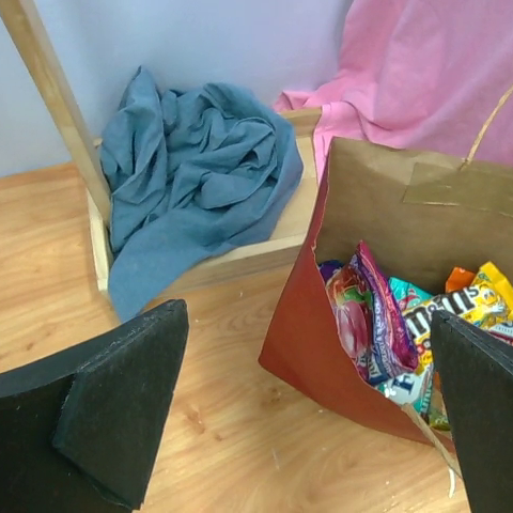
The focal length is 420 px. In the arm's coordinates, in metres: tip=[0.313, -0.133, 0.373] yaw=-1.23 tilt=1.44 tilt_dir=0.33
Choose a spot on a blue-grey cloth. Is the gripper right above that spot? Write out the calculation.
Blue-grey cloth: at (201, 162)
Where the gripper would land: (274, 454)
Offset right in the image: about -0.117 m
Offset up in the image: about 0.317 m
Image right, in the arm's axes = (cos(yaw), sin(yaw)) = (cos(-1.23), sin(-1.23)) = (0.334, -0.942)
Image up, in the arm's axes = (-sin(yaw), cos(yaw)) = (0.942, 0.334)
Move = offset right * image right + offset up * image up = -0.117 * (0.334, -0.942) + 0.317 * (0.942, 0.334) = (0.260, 0.216) m
New position = tip + move = (0.313, -0.133) + (0.260, 0.216) = (0.573, 0.083) m
Distance to move = sqrt(0.260^2 + 0.216^2) = 0.338 m
Lined up (within 0.02 m)? 0.338 >= 0.02, so no
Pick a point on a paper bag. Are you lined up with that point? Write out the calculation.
Paper bag: at (432, 213)
Where the gripper would land: (274, 454)
Offset right in the image: about 0.128 m
Offset up in the image: about 0.184 m
Image right, in the arm's axes = (cos(yaw), sin(yaw)) = (cos(-1.23), sin(-1.23)) = (0.334, -0.942)
Image up, in the arm's axes = (-sin(yaw), cos(yaw)) = (0.942, 0.334)
Move = offset right * image right + offset up * image up = 0.128 * (0.334, -0.942) + 0.184 * (0.942, 0.334) = (0.216, -0.059) m
New position = tip + move = (0.313, -0.133) + (0.216, -0.059) = (0.529, -0.192) m
Distance to move = sqrt(0.216^2 + (-0.059)^2) = 0.224 m
Lined up (within 0.02 m)? 0.224 >= 0.02, so no
